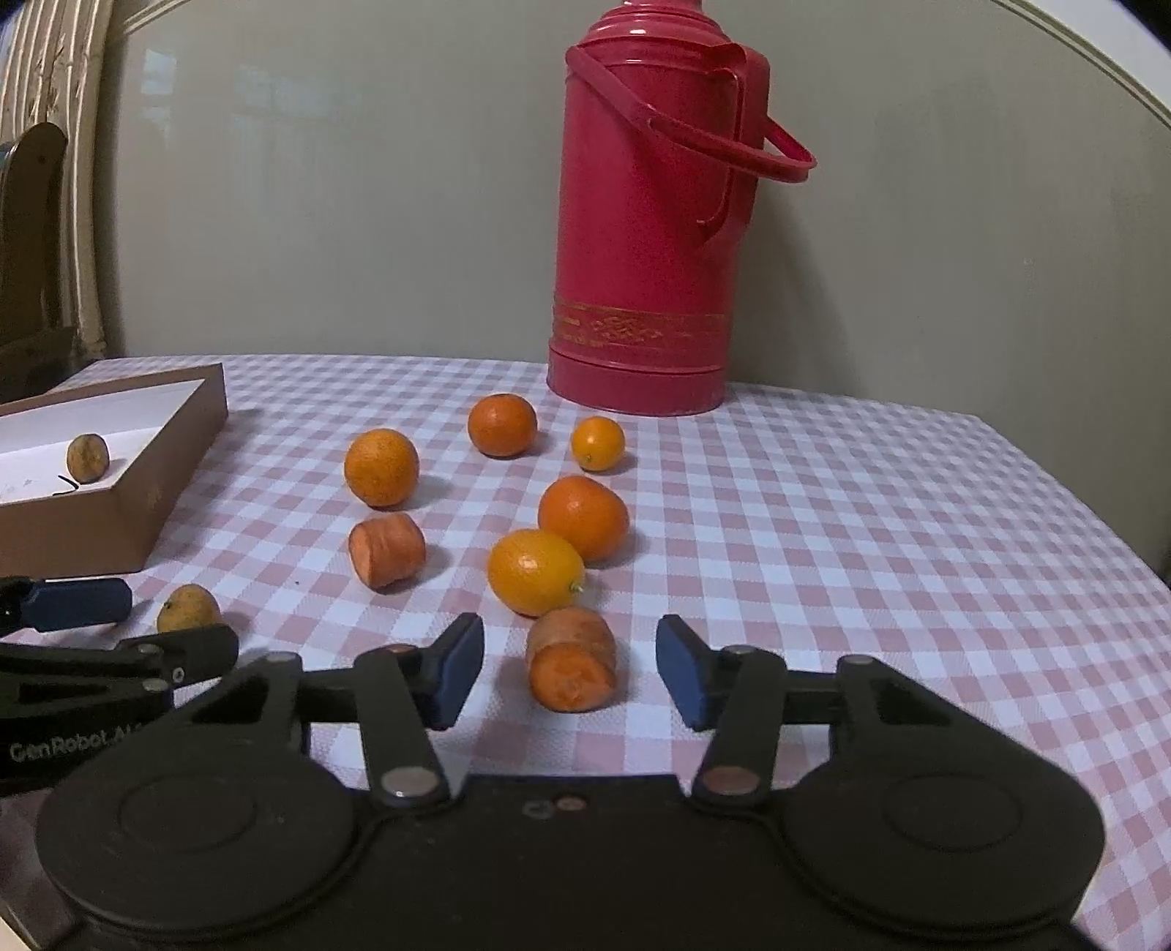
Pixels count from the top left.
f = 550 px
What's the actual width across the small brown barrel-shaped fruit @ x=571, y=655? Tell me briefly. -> Approximately 2.7 cm.
